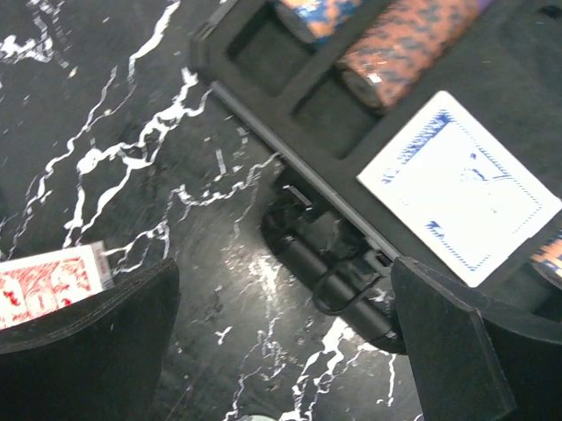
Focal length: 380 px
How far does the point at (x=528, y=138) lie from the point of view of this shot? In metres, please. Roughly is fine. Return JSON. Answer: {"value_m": 0.20}
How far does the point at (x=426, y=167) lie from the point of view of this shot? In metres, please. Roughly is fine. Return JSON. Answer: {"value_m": 0.20}
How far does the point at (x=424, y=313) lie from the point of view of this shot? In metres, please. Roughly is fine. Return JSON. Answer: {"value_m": 0.11}
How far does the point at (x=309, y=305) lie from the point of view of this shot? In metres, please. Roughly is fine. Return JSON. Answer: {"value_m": 0.28}
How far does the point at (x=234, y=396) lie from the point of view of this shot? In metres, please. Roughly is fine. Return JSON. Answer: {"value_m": 0.29}
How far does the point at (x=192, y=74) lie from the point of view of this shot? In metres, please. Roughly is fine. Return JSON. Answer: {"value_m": 0.27}
